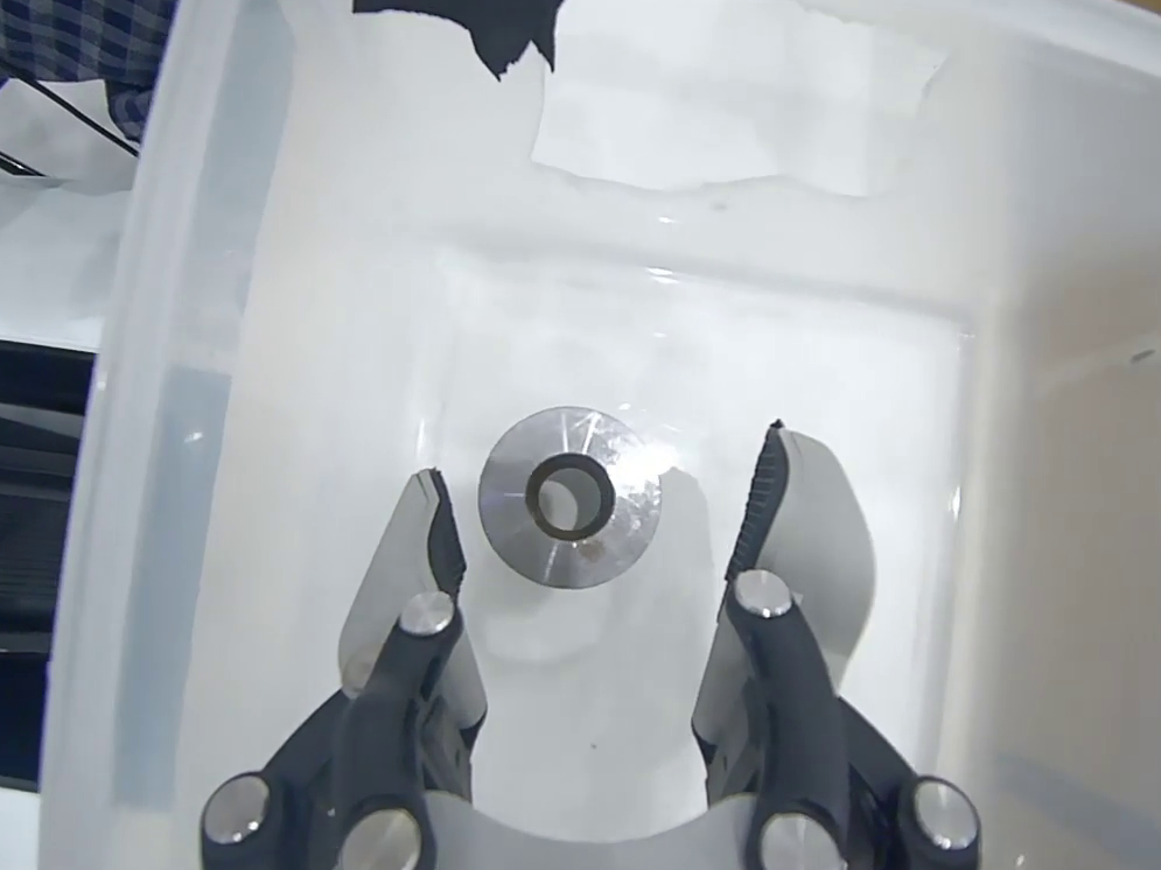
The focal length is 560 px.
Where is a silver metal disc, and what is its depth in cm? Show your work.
Location: (572, 516)
Endpoints: (477, 489), (660, 505)
Span in pixels = sqrt((660 - 477)^2 + (505 - 489)^2) = 184 px
Actual span ≈ 3.8 cm
Distance from the camera = focal length * actual span / span in pixels = 560 * 3.8 / 184 = 11.6 cm
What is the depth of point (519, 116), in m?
0.11
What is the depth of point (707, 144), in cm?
11.6
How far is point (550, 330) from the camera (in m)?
0.17
